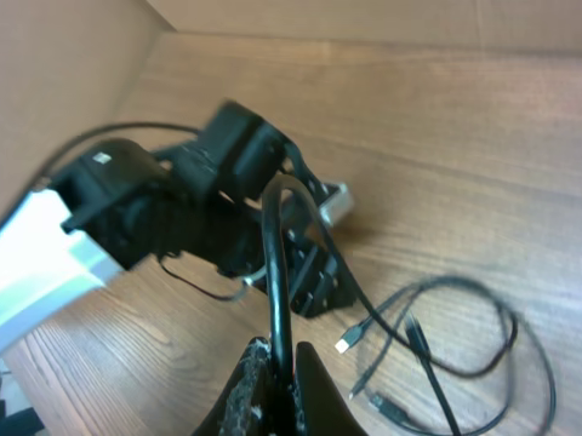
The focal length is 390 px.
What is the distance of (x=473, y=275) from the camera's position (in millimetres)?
420

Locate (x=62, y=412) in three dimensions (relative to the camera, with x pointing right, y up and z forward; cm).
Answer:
(-40.3, -34.3, 68.9)

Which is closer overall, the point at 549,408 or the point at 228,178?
the point at 228,178

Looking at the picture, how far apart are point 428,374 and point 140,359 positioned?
0.45m

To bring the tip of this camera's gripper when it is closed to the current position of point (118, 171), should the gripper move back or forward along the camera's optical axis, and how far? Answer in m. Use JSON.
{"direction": "forward", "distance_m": 0.156}

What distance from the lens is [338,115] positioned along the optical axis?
58.1 centimetres

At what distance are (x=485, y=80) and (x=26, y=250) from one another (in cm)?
50.8

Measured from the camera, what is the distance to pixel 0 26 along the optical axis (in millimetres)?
716

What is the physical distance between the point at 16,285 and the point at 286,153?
0.20 m

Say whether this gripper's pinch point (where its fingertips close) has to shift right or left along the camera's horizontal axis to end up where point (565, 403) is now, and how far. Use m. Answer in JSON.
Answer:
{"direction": "right", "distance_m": 0.245}

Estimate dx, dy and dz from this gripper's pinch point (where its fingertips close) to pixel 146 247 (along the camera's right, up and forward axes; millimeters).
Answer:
(-96, 15, 166)

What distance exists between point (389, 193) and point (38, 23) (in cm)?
75.4

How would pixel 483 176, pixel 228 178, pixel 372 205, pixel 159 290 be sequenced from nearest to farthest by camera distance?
pixel 228 178, pixel 483 176, pixel 372 205, pixel 159 290

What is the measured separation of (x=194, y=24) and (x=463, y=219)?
69.5 centimetres

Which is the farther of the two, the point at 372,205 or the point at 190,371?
the point at 190,371

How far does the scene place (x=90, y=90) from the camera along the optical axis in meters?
0.88

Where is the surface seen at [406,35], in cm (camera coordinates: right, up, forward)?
(16.1, 25.4, 54.4)

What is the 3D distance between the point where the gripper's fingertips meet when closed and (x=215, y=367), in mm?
502

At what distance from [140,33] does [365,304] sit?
0.82 meters

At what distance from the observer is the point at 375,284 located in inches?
18.60

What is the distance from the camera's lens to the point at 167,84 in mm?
842

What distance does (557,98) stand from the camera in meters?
0.43

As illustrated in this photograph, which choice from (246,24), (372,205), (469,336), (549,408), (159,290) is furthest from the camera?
(246,24)

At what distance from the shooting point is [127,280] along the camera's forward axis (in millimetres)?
709

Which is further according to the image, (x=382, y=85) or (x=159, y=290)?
(x=159, y=290)

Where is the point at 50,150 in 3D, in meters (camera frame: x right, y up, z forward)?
(-0.534, 0.150, 0.866)

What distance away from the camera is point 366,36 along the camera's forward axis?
1.939ft
